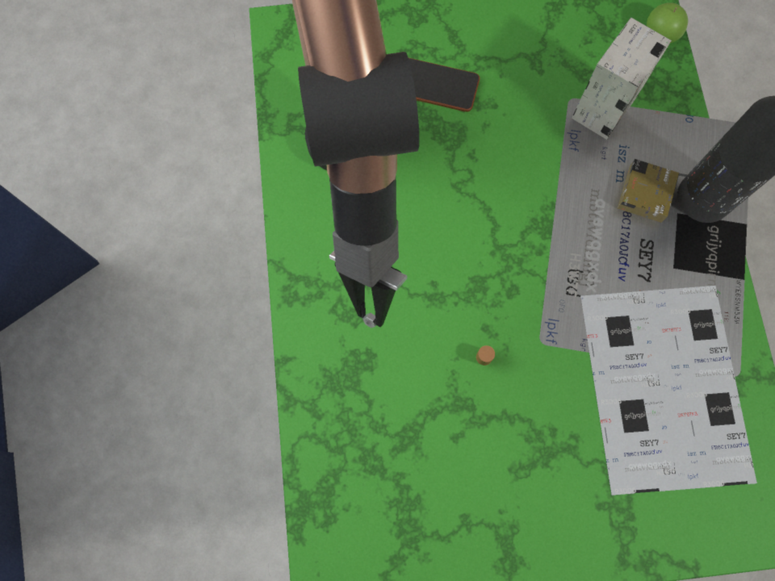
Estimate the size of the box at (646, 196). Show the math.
True span ≈ 8.5 cm
Opposite edges: (641, 215), (656, 165)
Span in pixels = √((656 - 641)² + (215 - 165)²) = 52 px
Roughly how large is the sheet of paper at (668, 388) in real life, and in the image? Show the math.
True span ≈ 29.5 cm
Opposite edges: (653, 290), (684, 488)
Span in pixels = √((684 - 653)² + (488 - 290)²) = 200 px
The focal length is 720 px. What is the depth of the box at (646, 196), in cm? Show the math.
Distance from the camera = focal length · true span / span in pixels = 720 · 8.5 / 52 = 117.7 cm
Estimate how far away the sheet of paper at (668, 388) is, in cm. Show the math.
Distance from the camera = focal length · true span / span in pixels = 720 · 29.5 / 200 = 106.2 cm
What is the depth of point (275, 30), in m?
1.24
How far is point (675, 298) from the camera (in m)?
1.11
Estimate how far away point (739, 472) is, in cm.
103.6
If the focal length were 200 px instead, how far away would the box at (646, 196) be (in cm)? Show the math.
Distance from the camera = focal length · true span / span in pixels = 200 · 8.5 / 52 = 32.7 cm
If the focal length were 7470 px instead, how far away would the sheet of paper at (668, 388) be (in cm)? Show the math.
Distance from the camera = focal length · true span / span in pixels = 7470 · 29.5 / 200 = 1101.8 cm
